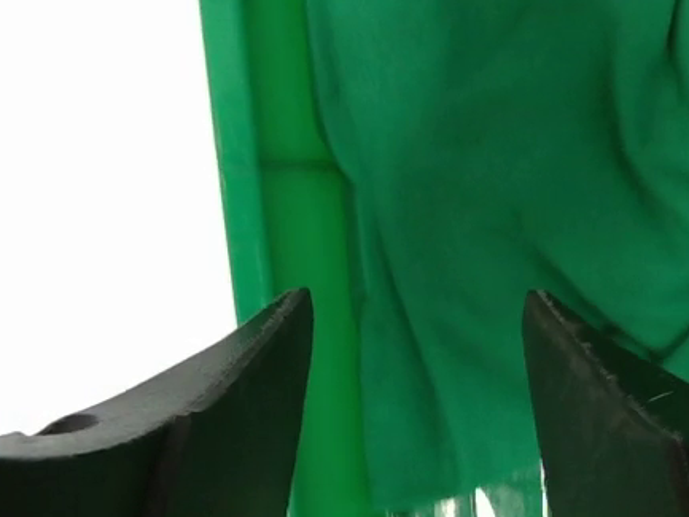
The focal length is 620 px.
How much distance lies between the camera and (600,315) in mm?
174

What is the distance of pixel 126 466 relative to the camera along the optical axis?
2.61 inches

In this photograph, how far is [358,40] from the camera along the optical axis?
0.18 meters

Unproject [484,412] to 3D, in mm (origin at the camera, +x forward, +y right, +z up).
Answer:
(188, 43, -48)

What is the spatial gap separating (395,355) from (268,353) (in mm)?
89

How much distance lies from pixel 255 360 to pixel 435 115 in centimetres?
10.3

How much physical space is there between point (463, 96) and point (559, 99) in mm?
28

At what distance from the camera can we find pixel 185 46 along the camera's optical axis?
23.8cm

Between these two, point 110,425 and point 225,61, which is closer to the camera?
point 110,425

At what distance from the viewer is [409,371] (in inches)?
7.58

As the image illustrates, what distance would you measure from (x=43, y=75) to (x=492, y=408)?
22.1 centimetres

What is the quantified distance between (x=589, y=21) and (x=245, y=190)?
0.11 m

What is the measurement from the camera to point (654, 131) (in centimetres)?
16.9

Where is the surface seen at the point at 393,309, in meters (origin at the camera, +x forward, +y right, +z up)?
(0.194, 0.016, -0.016)

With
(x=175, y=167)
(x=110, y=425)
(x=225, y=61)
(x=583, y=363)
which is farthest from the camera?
(x=175, y=167)

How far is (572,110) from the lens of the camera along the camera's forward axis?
0.17 metres

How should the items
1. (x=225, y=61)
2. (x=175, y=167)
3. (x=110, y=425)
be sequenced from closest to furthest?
(x=110, y=425), (x=225, y=61), (x=175, y=167)

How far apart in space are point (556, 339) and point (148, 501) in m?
0.08

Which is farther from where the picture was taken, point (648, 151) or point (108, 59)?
point (108, 59)

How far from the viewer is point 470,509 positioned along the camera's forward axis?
194 millimetres

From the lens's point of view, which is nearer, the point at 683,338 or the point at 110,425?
the point at 110,425

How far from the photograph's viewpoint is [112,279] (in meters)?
0.26

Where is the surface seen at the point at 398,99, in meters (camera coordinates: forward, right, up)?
(0.180, 0.016, 0.045)
